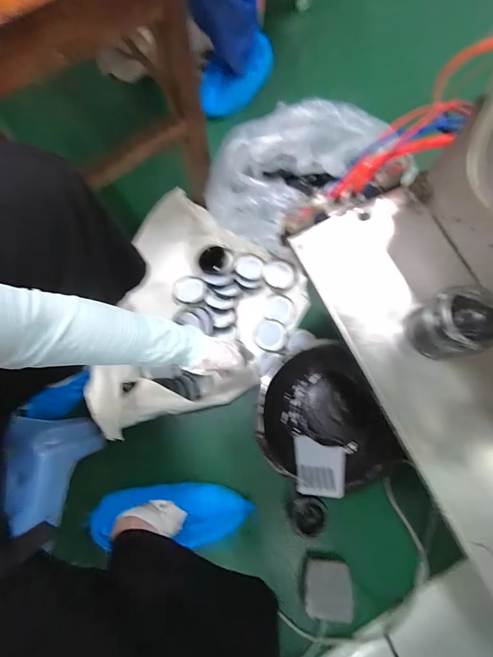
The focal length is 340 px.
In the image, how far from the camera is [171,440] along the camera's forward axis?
689 millimetres

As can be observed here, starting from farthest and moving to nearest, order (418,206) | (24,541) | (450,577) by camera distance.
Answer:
(450,577) → (418,206) → (24,541)

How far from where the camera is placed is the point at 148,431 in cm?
68.7

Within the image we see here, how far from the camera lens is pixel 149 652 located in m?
0.34

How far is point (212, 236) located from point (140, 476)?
506mm

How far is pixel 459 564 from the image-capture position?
58.7 cm

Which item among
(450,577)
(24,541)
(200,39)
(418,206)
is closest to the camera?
(24,541)

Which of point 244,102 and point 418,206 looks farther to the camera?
point 244,102

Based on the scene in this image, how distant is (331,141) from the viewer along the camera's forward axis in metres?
0.69

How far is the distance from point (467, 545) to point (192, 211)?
670mm

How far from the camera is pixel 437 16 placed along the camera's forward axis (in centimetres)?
115.9

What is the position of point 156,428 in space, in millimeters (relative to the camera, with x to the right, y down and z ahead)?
(-186, 207, 692)

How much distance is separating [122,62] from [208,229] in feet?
1.57

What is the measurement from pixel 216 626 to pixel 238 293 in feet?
1.67

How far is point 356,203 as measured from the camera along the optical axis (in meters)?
0.41

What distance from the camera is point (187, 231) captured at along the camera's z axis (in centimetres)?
70.9

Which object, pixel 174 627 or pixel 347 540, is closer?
pixel 174 627

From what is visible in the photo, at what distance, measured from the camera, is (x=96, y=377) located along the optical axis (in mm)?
590

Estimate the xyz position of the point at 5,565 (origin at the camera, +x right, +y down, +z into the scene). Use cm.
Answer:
(-23.2, 22.8, 32.3)

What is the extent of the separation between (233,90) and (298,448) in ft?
2.64

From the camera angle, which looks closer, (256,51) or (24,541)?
(24,541)

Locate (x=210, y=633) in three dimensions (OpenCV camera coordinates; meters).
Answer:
(-0.039, 0.327, 0.360)

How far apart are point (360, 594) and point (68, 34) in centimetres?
84.3
